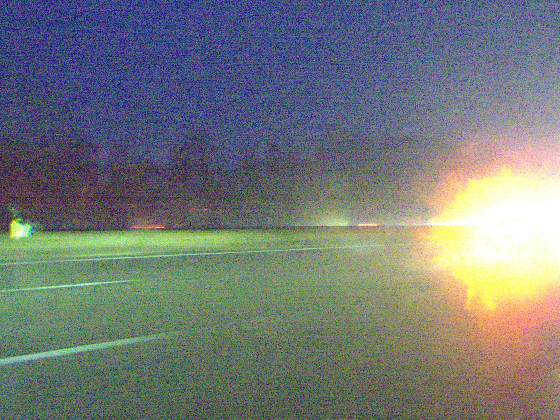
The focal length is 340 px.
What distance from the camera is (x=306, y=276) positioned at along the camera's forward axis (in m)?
7.81

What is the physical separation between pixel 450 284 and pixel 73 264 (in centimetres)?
926

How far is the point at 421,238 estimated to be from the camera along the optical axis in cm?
1832

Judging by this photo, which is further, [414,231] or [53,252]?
[414,231]

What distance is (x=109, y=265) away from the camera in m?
9.05

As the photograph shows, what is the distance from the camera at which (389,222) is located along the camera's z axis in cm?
2156

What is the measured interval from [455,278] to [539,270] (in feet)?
9.91

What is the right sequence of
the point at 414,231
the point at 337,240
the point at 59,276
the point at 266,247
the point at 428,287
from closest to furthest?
the point at 428,287, the point at 59,276, the point at 266,247, the point at 337,240, the point at 414,231

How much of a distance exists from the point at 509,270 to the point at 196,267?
8134 millimetres

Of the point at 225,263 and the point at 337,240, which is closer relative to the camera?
the point at 225,263

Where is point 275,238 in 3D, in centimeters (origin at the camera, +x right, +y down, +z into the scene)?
(-17, 118, 1465)

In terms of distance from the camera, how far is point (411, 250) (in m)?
13.2

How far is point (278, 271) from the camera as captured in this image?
28.0 feet

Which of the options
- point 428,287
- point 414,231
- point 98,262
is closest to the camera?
point 428,287

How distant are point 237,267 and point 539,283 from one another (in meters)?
6.98

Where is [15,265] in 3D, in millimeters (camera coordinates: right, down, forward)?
(-6132, 1256, 8444)

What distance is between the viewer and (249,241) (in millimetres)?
14087

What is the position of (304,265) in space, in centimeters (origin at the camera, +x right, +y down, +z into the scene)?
(69, 146, 944)

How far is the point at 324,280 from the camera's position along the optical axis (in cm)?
739

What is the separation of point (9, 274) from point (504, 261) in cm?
1314

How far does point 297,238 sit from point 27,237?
30.8 ft

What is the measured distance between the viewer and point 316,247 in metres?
14.6

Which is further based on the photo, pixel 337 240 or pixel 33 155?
pixel 33 155
